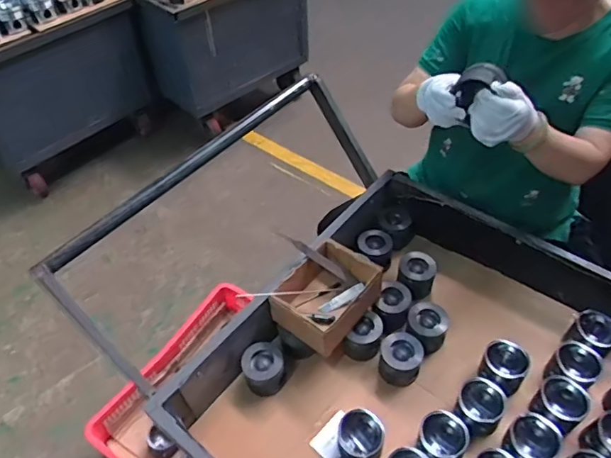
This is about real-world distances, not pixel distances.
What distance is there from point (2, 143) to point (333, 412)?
5.754 ft

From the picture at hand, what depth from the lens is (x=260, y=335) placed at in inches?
41.13

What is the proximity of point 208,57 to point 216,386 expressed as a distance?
1503 mm

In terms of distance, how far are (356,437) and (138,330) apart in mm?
1056

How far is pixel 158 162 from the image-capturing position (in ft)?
8.018

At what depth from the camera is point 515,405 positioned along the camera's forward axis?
99.7 centimetres

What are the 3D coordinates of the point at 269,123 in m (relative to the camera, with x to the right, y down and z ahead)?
(-0.166, -0.485, 2.319)

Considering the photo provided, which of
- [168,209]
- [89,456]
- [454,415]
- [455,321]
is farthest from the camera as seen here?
[168,209]

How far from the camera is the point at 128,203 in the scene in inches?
37.17

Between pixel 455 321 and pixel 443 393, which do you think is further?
pixel 455 321

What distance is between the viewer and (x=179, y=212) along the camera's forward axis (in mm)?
2038

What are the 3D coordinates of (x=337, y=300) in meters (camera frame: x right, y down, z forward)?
(0.067, 0.150, 1.064)

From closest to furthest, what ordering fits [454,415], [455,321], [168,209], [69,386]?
[454,415]
[455,321]
[69,386]
[168,209]

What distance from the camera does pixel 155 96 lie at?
2282 mm

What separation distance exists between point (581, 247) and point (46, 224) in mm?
1974

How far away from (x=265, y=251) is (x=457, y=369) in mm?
1010

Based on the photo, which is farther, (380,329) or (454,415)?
(380,329)

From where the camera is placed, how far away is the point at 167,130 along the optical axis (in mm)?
2388

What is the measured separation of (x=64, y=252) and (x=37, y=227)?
138.9 cm

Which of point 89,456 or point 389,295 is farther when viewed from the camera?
point 89,456

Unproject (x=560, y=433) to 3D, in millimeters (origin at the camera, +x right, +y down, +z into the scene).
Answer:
(436, 349, 865)

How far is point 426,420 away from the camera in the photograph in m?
0.928

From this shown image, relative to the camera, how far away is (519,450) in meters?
0.855
